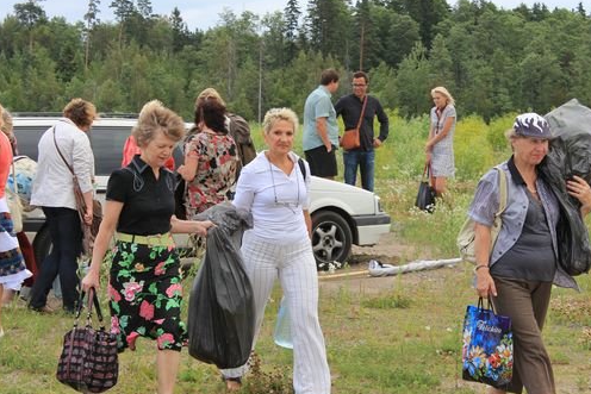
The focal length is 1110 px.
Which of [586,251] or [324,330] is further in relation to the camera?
[324,330]

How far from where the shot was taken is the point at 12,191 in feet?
32.1

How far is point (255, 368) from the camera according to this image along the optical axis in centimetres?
720

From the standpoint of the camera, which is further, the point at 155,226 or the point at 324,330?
the point at 324,330

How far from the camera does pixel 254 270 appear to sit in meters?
6.86

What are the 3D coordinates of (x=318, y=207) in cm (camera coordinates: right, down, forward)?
(25, 12, 1191)

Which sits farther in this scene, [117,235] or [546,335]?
[546,335]

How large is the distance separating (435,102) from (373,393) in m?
8.80

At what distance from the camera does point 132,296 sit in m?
6.34

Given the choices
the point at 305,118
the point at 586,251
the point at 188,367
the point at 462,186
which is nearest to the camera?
the point at 586,251

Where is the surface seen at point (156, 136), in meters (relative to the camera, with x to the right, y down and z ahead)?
(-0.78, -0.34, 6.26)

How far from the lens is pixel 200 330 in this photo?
6.49m

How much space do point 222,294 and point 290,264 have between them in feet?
1.86

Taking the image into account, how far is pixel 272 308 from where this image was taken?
9.98m

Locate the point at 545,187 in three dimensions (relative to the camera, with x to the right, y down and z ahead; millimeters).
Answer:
(1416, -54, 6250)

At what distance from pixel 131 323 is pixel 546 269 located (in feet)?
7.79

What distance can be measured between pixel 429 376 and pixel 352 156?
25.6 ft

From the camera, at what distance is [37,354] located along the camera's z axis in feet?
26.7

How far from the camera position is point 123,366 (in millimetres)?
7864

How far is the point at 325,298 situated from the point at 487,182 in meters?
4.60

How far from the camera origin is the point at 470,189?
19495 mm

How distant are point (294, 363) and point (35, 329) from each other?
3001mm

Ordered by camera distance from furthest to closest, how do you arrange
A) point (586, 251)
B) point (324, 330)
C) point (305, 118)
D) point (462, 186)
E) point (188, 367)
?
point (462, 186) → point (305, 118) → point (324, 330) → point (188, 367) → point (586, 251)
